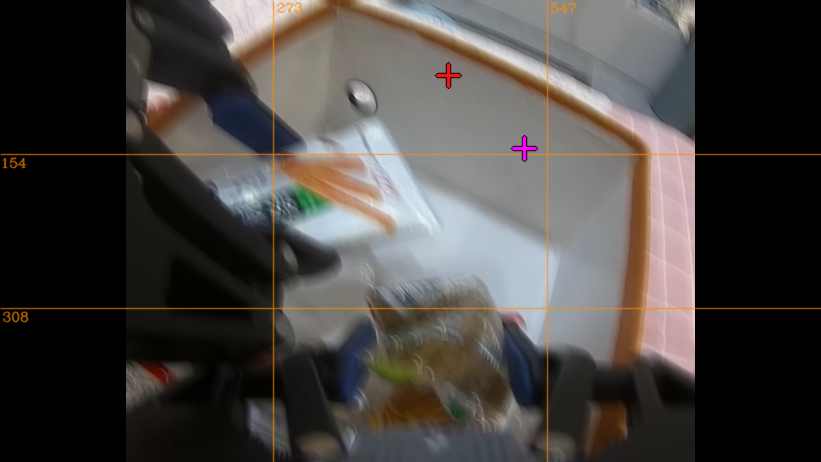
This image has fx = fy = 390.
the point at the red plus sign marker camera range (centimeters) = 22.5
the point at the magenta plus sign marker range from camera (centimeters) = 24.1
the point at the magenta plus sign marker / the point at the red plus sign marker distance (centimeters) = 6.5
